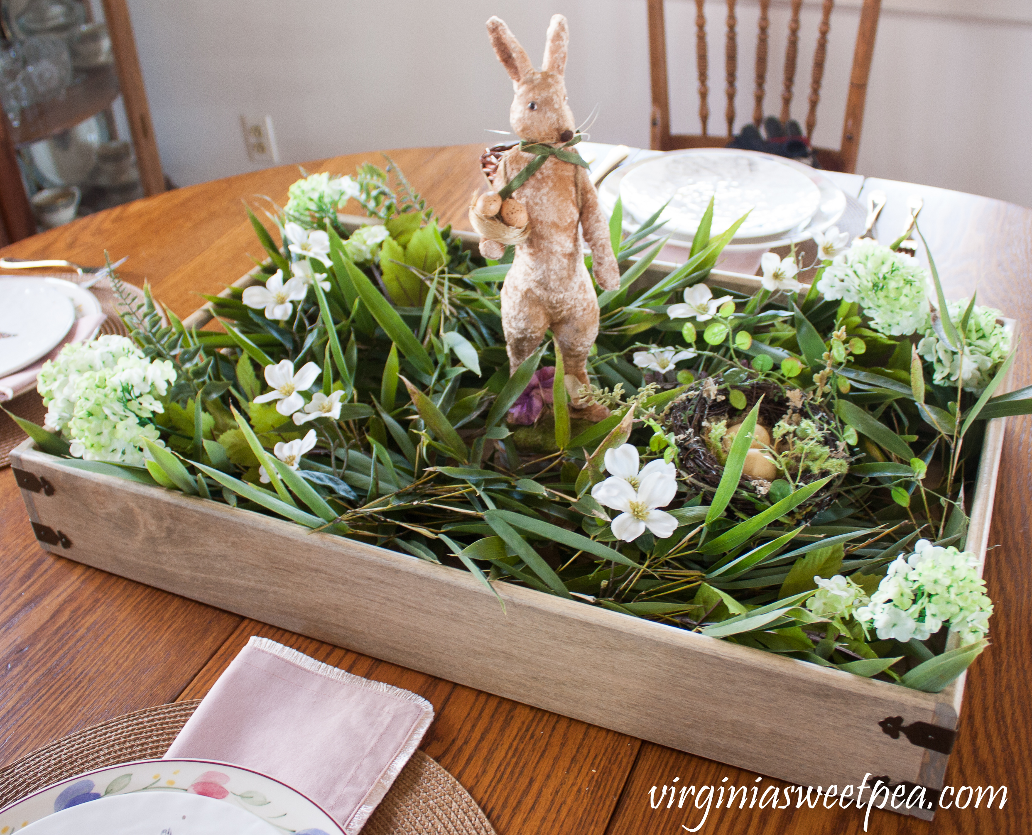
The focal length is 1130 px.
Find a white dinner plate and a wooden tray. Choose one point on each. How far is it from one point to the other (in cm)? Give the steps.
White dinner plate: pixel (741, 241), depth ≈ 115.2 cm
Wooden tray: pixel (510, 642), depth ≈ 75.3 cm
Offset in the image plane ≈ 40.2 cm
Depth offset = 115.2 - 75.3 = 39.9 cm
Straight-line distance = √(offset in the image plane² + depth offset²) = √(40.2² + 39.9²) = 56.6 cm
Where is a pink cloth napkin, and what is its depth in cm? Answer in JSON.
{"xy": [307, 728], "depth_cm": 75.4}
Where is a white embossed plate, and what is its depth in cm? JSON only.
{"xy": [728, 189], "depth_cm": 125.5}
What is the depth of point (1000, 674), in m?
0.78
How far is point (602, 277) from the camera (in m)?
0.83
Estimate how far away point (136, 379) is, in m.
0.82
